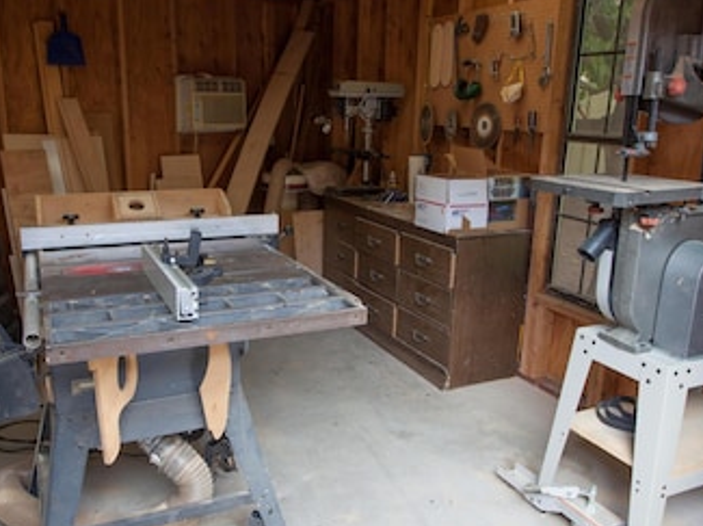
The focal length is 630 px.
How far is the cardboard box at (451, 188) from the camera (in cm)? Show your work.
Edges: (414, 188), (488, 193)
True size ≈ 36.3 cm
Size in pixels = √((488 − 414)² + (193 − 188)²) = 74 px
Distance = focal length × true size ÷ size in pixels = 630 × 36.3 ÷ 74 = 309.0 cm
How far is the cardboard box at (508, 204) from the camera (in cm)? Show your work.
Edges: (508, 174), (508, 227)
True size ≈ 26.7 cm
Size in pixels = 227 − 174 = 53 px
Distance = focal length × true size ÷ size in pixels = 630 × 26.7 ÷ 53 = 317.4 cm
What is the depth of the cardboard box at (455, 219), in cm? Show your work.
Edges: (413, 215), (488, 220)
True size ≈ 37.1 cm
Size in pixels = √((488 − 413)² + (220 − 215)²) = 75 px
Distance = focal length × true size ÷ size in pixels = 630 × 37.1 ÷ 75 = 311.6 cm
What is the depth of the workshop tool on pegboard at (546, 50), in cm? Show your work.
Edges: (551, 21), (545, 87)
True size ≈ 31.6 cm
Size in pixels = √((551 − 545)² + (87 − 21)²) = 66 px
Distance = focal length × true size ÷ size in pixels = 630 × 31.6 ÷ 66 = 301.6 cm
